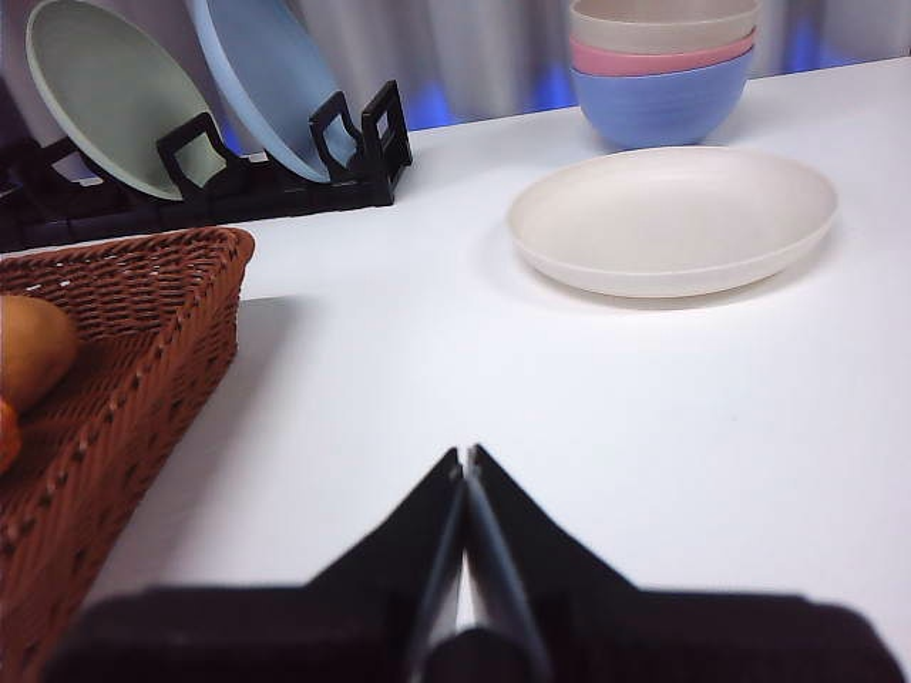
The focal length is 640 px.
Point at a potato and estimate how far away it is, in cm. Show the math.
Position in the image: (29, 349)
Edges: (39, 299), (39, 400)
Size in the image = 400 - 299 = 101 px
Real size ≈ 5.4 cm
Depth = focal length · real size / size in the image = 640 · 5.4 / 101 = 34.2 cm
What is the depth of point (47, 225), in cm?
60.8
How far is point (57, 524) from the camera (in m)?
0.213
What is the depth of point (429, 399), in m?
0.328
